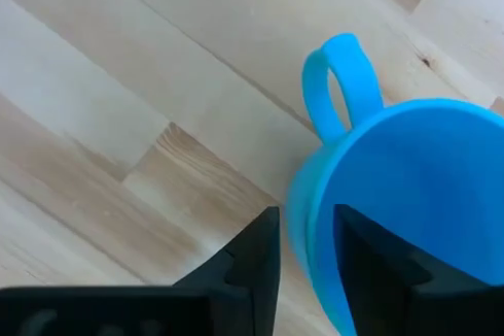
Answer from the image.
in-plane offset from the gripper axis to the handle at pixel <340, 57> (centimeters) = right by 1.2, up by 5.0
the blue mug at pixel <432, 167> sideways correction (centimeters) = right by 6.5
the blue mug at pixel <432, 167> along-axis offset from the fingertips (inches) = 2.0
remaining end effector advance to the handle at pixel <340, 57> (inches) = 0.9
